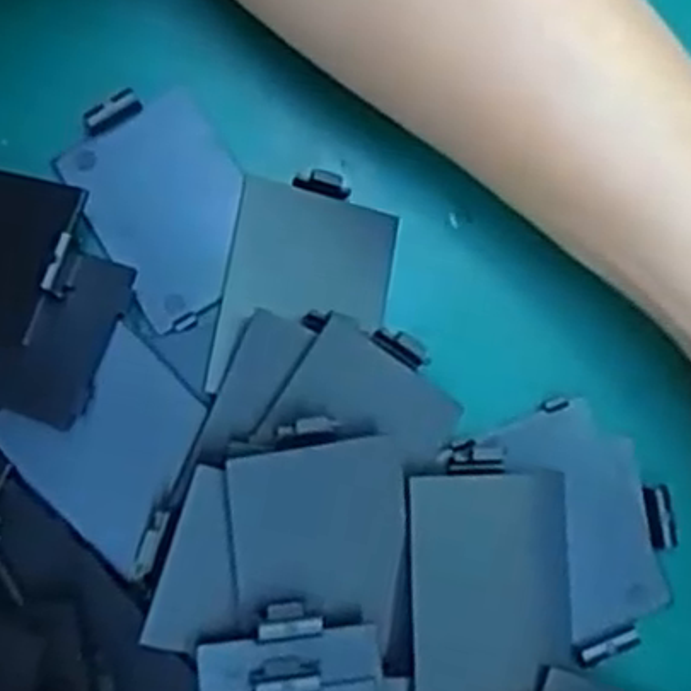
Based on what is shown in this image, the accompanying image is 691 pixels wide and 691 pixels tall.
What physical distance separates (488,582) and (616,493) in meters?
0.044

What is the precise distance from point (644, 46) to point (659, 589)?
0.145m

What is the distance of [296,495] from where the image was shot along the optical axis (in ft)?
0.889

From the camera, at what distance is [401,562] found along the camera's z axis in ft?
0.926

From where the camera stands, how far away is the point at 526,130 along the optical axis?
26.3cm

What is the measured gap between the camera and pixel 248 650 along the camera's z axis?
0.269 metres

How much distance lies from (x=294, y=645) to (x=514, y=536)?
0.066 m

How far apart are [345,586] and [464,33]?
0.139 m

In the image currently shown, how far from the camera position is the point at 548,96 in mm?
256

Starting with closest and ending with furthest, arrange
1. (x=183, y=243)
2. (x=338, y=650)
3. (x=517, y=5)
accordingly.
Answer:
(x=517, y=5), (x=338, y=650), (x=183, y=243)

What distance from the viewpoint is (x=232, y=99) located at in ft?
1.008

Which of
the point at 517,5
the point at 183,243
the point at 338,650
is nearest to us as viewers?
the point at 517,5

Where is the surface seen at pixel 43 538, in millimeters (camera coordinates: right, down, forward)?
(-77, 49, 278)

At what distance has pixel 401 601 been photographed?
282 millimetres

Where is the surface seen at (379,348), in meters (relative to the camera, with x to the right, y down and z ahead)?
(0.009, 0.001, 0.285)

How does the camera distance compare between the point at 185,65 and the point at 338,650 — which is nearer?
the point at 338,650

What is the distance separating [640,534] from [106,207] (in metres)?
0.173

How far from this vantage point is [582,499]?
0.300 meters

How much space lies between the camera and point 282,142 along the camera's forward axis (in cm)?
30.7

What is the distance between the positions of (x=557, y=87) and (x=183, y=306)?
0.386 ft

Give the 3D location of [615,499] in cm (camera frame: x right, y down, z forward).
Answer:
(7.3, 4.1, 30.1)

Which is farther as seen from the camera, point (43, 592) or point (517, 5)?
point (43, 592)
